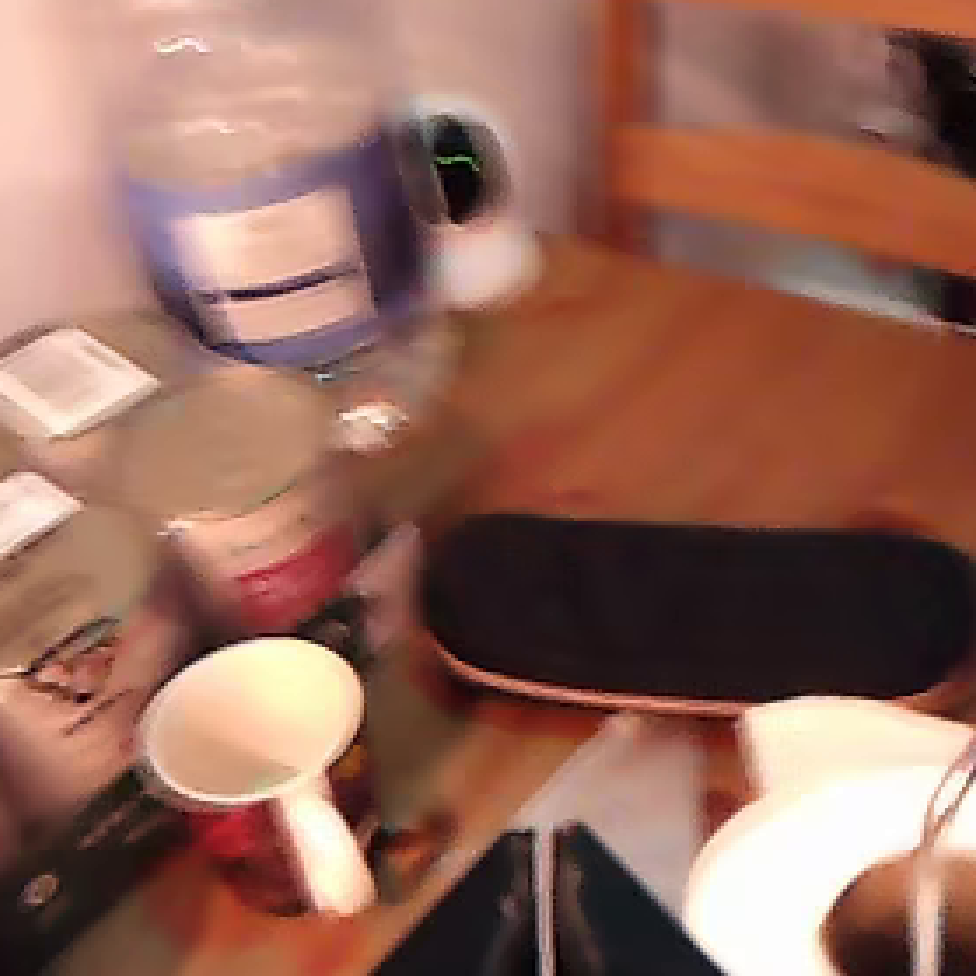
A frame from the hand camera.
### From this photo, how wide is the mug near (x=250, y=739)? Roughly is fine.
8cm.

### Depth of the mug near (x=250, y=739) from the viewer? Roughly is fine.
62cm.

